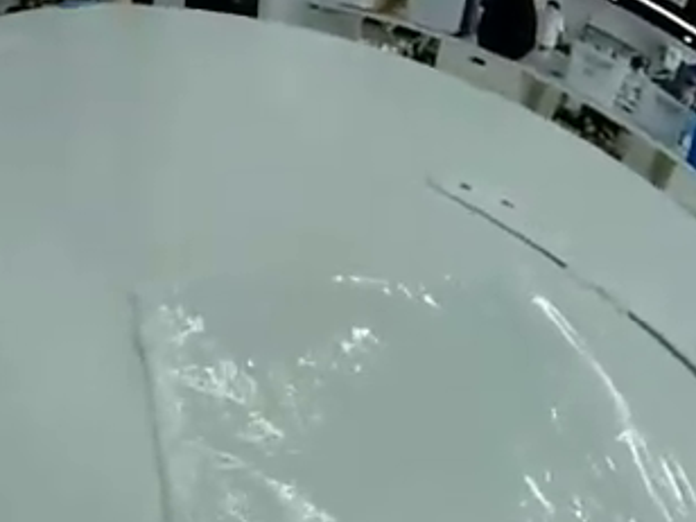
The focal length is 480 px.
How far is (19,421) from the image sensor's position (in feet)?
0.427

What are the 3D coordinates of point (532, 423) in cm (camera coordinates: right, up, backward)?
(8.8, -6.9, -20.0)

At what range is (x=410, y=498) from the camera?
15.2 centimetres

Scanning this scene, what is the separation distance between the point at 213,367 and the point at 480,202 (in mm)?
287

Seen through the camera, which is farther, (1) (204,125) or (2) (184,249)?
(1) (204,125)

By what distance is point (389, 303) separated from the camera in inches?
9.45

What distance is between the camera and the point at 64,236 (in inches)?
8.76

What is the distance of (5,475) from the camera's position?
0.112 meters

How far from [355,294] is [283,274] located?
0.123 feet

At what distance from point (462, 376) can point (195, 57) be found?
0.609 m

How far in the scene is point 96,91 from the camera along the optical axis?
17.34 inches

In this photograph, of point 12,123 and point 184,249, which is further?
point 12,123

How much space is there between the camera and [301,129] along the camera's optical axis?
42.6 centimetres

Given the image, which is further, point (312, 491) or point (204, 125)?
point (204, 125)

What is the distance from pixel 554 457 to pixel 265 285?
0.518 ft

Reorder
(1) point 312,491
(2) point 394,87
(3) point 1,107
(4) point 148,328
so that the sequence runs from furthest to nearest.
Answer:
(2) point 394,87 → (3) point 1,107 → (4) point 148,328 → (1) point 312,491

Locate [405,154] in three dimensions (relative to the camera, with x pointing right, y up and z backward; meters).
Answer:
(0.057, 0.100, -0.438)

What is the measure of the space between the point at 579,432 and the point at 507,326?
2.83 inches

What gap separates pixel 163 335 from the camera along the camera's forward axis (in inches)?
7.19

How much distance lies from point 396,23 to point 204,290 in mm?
2768

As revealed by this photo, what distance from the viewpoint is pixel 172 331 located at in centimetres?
18.7

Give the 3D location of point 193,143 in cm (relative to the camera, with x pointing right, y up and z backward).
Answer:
(-11.6, 9.6, -35.4)

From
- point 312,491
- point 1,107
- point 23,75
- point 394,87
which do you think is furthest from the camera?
point 394,87
